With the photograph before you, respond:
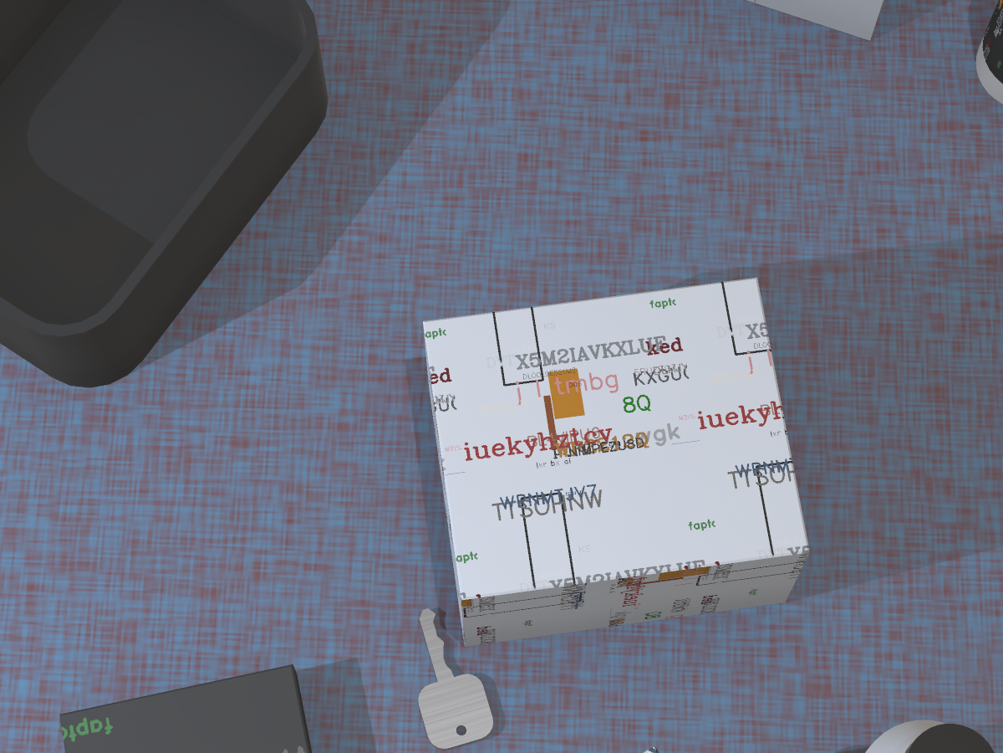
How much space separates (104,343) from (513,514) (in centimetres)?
18.3

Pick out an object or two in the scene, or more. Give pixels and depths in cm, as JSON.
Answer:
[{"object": "key", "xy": [451, 699], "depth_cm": 88.2}]

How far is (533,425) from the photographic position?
33.09 inches

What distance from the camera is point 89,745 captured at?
2.820ft

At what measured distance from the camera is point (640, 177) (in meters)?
0.960

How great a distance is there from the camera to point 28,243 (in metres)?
0.947

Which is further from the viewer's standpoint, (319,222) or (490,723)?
(319,222)

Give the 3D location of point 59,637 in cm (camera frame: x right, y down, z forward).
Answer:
(-17.4, 10.3, 89.4)

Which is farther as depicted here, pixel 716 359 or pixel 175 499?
pixel 175 499

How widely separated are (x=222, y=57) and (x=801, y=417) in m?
0.291

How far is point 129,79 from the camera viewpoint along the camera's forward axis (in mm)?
972

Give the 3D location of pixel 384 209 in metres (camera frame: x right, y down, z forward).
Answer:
(-0.049, -0.070, 0.955)

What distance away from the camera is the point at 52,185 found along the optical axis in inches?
37.61

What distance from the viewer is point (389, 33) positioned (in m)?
0.982

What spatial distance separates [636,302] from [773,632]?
0.146m

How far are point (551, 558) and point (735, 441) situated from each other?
0.082 m

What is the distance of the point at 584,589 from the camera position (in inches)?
32.68

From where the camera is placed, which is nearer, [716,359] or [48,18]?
[716,359]
